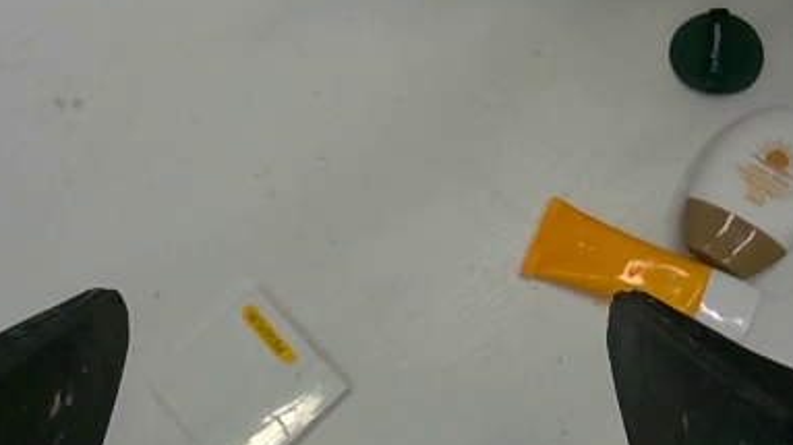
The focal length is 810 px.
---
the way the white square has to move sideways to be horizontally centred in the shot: right.
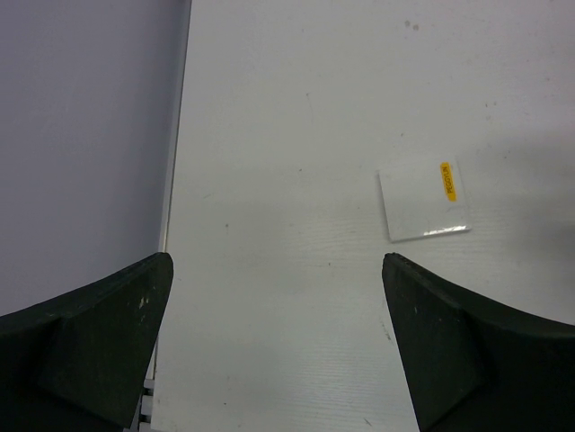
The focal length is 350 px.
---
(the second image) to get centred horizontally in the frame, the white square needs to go left.
